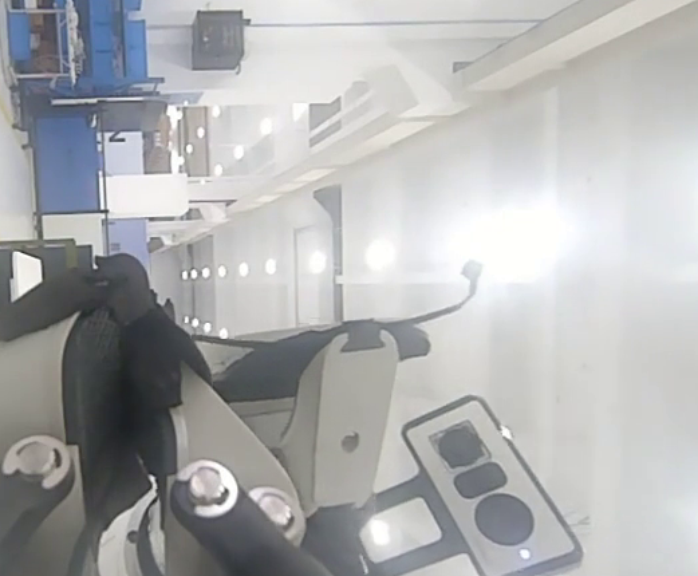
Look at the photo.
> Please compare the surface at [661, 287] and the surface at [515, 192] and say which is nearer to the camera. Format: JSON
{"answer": "surface at [661, 287]"}
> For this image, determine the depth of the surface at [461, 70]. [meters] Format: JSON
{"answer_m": 5.95}
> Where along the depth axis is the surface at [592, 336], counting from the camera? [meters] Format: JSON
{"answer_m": 4.94}
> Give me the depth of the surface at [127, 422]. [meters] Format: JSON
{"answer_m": 0.12}
